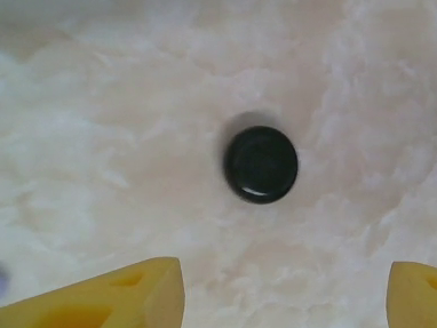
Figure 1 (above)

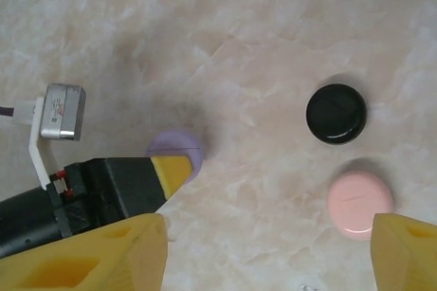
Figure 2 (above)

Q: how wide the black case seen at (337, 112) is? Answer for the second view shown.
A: Around 48 mm.
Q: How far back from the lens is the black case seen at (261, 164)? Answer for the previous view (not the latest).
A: Around 279 mm.
